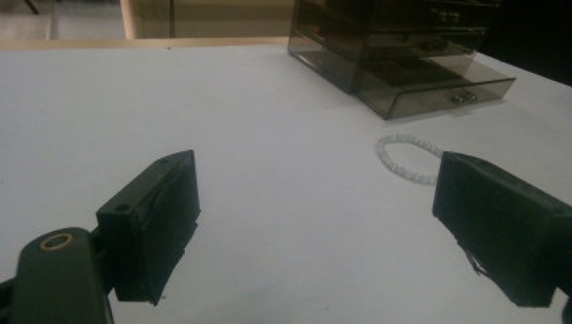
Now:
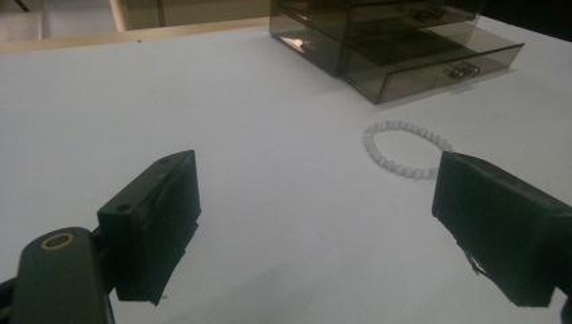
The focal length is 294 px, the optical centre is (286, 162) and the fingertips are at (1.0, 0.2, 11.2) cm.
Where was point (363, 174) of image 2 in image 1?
[377, 177]
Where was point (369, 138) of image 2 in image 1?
[381, 147]
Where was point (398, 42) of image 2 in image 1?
[405, 68]
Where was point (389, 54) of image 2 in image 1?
[397, 78]
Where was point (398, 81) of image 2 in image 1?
[406, 101]
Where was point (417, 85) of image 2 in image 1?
[422, 106]
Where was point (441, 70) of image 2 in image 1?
[443, 95]
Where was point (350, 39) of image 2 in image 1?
[364, 62]
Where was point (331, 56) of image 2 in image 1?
[346, 75]
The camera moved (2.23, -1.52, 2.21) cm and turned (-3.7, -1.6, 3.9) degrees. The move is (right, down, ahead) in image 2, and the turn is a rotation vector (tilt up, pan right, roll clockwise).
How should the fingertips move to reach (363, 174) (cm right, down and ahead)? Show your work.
In image 1: (377, 177)
Lens distortion: small
Without the rotation = (377, 177) rotated by (3.7, 1.6, -3.9) degrees = (386, 152)
Shift in x = 386 - 363 = 23 px
Pixels from centre = 386 - 286 = 100 px
Depth = (focal length * move right - pixels from centre * move ahead) / shift = (294 * 2.23 - 100 * 2.21) / 23 = (655.62 - 221) / 23 = 434.62 / 23 = 18.9 cm
Right of the camera = (x - centre x) * depth / focal length = (363 - 286) * 18.9 / 294 = 5.0 cm
Down from the camera = (y - centre y) * depth / focal length = (174 - 162) * 18.9 / 294 = 0.8 cm
From the fingertips = (right, down, depth) - fingertips = (5.0, 0.8, 18.9) - (1.0, 0.2, 11.2) = (4.0, 0.6, 7.7) cm
Would the fingertips close on that exact spot? no
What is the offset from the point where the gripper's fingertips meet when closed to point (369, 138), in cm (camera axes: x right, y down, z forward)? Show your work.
In image 1: (381, 147)
Lens distortion: small
Without the rotation = (381, 147) rotated by (3.7, 1.6, -3.9) degrees = (389, 121)
Shift in x = 389 - 369 = 20 px
Pixels from centre = 389 - 286 = 103 px
Depth = (focal length * move right - pixels from centre * move ahead) / shift = (294 * 2.23 - 103 * 2.21) / 20 = (655.62 - 227.63) / 20 = 427.99 / 20 = 21.4 cm
Right of the camera = (x - centre x) * depth / focal length = (369 - 286) * 21.4 / 294 = 6.0 cm
Down from the camera = (y - centre y) * depth / focal length = (138 - 162) * 21.4 / 294 = -1.7 cm
From the fingertips = (right, down, depth) - fingertips = (6.0, -1.7, 21.4) - (1.0, 0.2, 11.2) = (5.0, -1.9, 10.2) cm
Would the fingertips close on that exact spot? no
